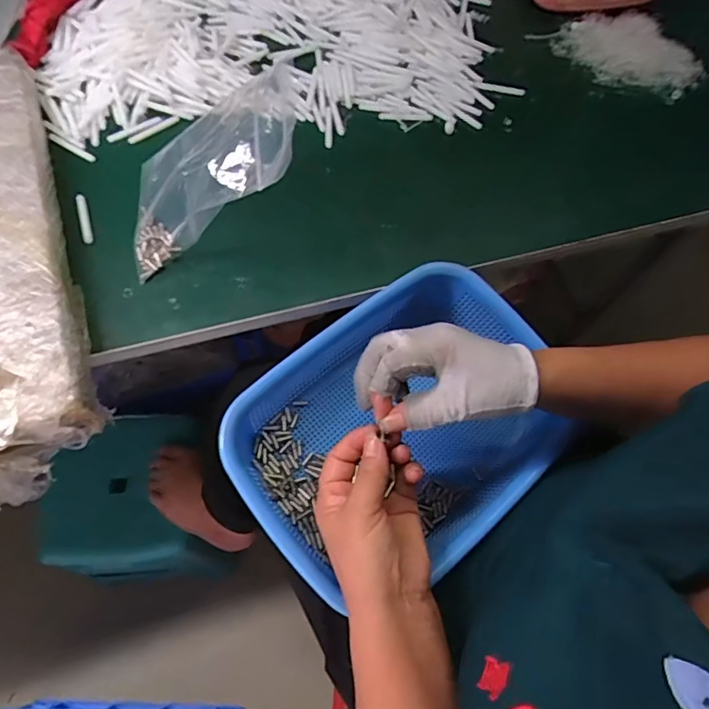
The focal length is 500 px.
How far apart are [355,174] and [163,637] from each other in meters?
0.904

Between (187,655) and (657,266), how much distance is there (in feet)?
4.282

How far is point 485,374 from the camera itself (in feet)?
1.150

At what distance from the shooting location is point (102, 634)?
3.231 feet

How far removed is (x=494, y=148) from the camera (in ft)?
1.888

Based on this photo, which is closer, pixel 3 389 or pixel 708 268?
pixel 3 389

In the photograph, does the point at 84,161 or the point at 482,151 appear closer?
the point at 84,161

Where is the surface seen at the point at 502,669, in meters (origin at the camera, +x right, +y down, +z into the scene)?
(0.072, 0.154, 0.246)

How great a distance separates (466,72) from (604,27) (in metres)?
0.199

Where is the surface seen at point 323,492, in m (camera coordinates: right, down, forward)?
(-0.023, 0.103, 0.378)

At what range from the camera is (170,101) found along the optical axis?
545 millimetres

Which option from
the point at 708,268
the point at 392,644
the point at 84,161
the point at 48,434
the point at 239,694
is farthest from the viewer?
the point at 708,268

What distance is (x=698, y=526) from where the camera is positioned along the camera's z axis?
9.12 inches

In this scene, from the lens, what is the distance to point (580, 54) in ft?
2.020

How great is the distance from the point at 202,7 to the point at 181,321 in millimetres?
431

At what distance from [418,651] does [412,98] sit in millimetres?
541

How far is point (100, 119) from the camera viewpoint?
542 mm

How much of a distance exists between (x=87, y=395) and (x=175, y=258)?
0.152m

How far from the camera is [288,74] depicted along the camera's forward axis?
575mm

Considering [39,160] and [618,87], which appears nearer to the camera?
[39,160]

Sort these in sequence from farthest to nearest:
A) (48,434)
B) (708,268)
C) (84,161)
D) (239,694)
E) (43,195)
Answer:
(708,268), (239,694), (84,161), (43,195), (48,434)

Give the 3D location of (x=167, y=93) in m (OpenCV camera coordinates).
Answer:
(-0.203, -0.284, 0.548)

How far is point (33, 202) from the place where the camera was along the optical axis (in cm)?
45.2
